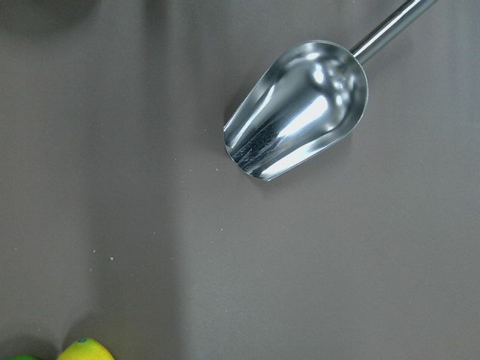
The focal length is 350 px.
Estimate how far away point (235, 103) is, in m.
0.362
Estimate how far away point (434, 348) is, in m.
0.379
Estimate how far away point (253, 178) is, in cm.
36.4
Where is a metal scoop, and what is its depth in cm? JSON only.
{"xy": [307, 103], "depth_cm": 34.0}
